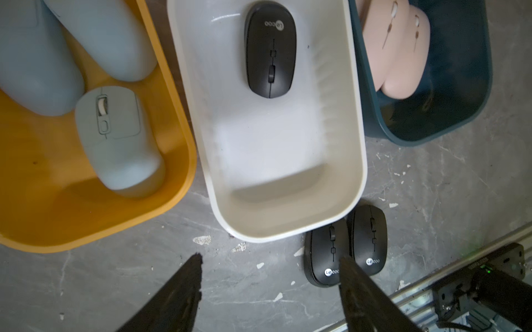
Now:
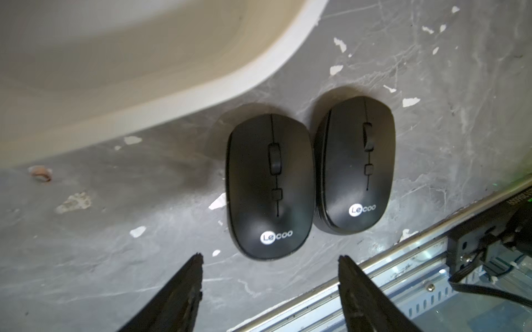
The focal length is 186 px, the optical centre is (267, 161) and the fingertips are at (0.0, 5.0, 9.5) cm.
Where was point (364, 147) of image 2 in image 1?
[371, 229]
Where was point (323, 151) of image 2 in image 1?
[352, 230]
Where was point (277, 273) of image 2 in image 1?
[323, 302]
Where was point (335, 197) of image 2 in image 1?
[359, 254]
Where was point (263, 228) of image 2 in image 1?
[326, 266]
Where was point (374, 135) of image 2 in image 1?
[376, 224]
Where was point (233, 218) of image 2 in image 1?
[313, 260]
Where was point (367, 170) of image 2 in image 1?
[373, 241]
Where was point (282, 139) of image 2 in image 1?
[335, 224]
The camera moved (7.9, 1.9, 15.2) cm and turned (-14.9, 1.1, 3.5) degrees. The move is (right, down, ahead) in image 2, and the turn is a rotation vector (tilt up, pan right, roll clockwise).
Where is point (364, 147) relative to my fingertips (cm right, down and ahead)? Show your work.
Same point in image 1: (371, 229)
Lens distortion: small, but non-square pixels can throw off triangulation
Depth ≈ 11.9 cm
Right of the camera = (x - centre x) × depth / focal length = (364 - 267) × 11.9 / 186 = 6.2 cm
Down from the camera = (y - centre y) × depth / focal length = (147 - 161) × 11.9 / 186 = -0.9 cm
Offset = (right, down, depth) - fingertips = (6.2, -0.9, 11.9) - (0.0, 5.0, 9.5) = (6.2, -5.9, 2.4) cm
Is that point where the fingertips would close? no
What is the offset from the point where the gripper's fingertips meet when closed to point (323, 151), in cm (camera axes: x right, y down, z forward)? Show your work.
Same point in image 1: (352, 230)
Lens distortion: small
Without the rotation = (352, 230) rotated by (14.9, -1.1, -3.5) degrees = (346, 174)
Parallax in x = 346 - 323 = 23 px
Pixels from centre = 346 - 267 = 79 px
Depth = (focal length × move right - pixels from centre × move ahead) / parallax = (186 × 7.9 - 79 × 15.2) / 23 = (1469.4 - 1200.8) / 23 = 268.6 / 23 = 11.7 cm
Right of the camera = (x - centre x) × depth / focal length = (323 - 267) × 11.7 / 186 = 3.5 cm
Down from the camera = (y - centre y) × depth / focal length = (151 - 161) × 11.7 / 186 = -0.6 cm
Offset = (right, down, depth) - fingertips = (3.5, -0.6, 11.7) - (0.0, 5.0, 9.5) = (3.5, -5.6, 2.2) cm
Is that point where the fingertips would close? no
